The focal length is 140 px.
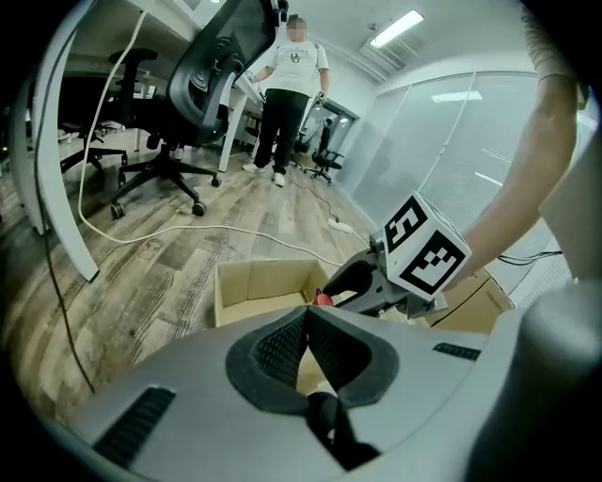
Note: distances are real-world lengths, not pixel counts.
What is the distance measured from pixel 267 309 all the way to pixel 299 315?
356 millimetres

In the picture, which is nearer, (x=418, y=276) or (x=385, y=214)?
(x=418, y=276)

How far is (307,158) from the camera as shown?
3.01 metres

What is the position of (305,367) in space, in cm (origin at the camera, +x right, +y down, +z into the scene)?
(0.2, 33.7, 29.2)

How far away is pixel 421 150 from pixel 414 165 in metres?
0.21

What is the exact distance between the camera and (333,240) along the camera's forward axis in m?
0.96

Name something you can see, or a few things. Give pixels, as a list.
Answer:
- standing person [289,85]

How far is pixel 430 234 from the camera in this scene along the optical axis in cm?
9.3

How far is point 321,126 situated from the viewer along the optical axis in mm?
2585

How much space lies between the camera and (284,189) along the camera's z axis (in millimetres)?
1397

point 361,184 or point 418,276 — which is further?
point 361,184

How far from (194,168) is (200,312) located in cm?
81.2

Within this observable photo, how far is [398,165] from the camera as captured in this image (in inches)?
60.75

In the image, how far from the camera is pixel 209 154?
1.41 metres

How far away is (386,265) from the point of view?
0.15 meters

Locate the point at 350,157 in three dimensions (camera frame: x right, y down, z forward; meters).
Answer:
(1.021, -1.784, 2.852)

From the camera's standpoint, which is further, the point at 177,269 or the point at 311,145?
the point at 311,145

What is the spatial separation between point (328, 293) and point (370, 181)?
2.30m
